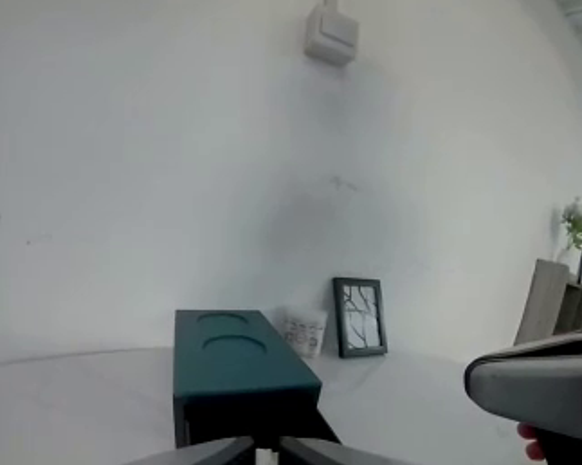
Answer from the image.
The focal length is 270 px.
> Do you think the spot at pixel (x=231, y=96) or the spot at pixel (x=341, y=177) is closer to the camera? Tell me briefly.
I'd say the spot at pixel (x=231, y=96).
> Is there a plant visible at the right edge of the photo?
Yes, some green leaves can be seen at the right edge.
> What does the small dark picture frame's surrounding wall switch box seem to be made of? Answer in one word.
Plastic
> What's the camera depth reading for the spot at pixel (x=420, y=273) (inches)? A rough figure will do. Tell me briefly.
Around 24 in.
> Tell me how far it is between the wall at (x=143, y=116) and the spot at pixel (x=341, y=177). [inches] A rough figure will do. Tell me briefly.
About 13 in apart.
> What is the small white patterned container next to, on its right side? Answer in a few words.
A dark-framed picture
